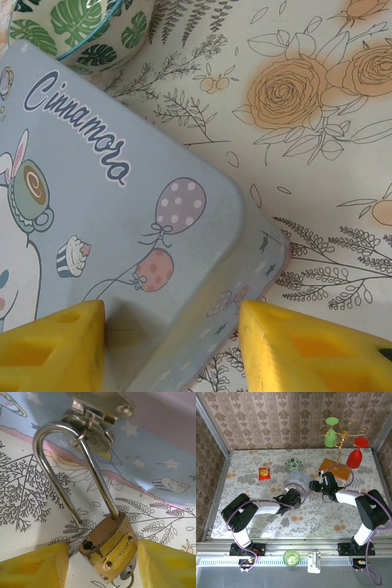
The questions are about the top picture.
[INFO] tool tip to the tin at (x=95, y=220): 4.0 cm
